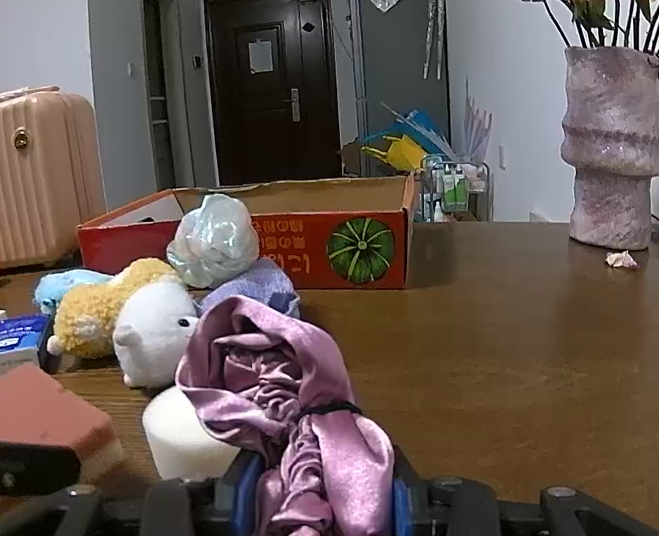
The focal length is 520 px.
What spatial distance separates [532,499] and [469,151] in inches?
98.27

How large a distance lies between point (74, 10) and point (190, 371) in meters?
3.10

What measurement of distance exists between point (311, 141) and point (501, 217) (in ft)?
10.40

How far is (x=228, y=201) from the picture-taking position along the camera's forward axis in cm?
36.9

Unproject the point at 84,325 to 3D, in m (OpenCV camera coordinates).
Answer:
(-0.170, 0.036, 0.332)

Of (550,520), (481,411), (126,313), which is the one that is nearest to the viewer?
(550,520)

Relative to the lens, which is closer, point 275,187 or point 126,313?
point 126,313

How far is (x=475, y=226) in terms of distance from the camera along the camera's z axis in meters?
0.68

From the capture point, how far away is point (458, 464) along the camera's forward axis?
0.23m

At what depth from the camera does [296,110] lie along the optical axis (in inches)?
187.91

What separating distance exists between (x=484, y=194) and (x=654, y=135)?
1641 mm

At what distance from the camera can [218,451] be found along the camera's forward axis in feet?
0.67

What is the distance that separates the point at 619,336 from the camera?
0.34m

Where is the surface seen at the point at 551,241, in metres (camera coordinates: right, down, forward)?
(0.269, -0.038, 0.595)

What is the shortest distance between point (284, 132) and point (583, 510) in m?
4.96

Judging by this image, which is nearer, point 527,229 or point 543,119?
point 527,229

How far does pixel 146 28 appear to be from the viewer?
3.52 meters

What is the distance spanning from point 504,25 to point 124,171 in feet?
7.80

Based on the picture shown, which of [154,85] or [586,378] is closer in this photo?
[586,378]

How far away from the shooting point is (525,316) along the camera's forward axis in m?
0.38

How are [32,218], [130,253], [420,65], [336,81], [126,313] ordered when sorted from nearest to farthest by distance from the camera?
[126,313]
[130,253]
[32,218]
[420,65]
[336,81]

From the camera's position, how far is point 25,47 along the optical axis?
2.51m

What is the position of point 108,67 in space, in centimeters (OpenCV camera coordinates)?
(-130.8, -124.5, 278.6)
